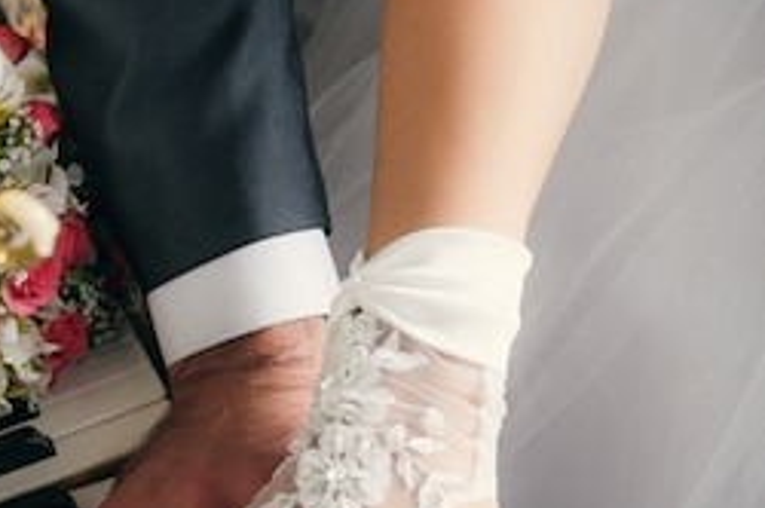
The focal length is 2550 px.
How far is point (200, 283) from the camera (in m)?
0.816
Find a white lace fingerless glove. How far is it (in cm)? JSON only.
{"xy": [387, 420], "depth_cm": 70.9}
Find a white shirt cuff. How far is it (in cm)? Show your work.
Pixel: (243, 292)
Edge pixels: (154, 328), (332, 258)
Apparent size = sqrt((332 - 154)^2 + (328 - 258)^2) = 191 px
Real size: about 6.1 cm
Distance from the camera = focal length * real size / apparent size = 2550 * 6.1 / 191 = 81.4 cm
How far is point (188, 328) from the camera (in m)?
0.817
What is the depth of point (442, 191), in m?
0.729
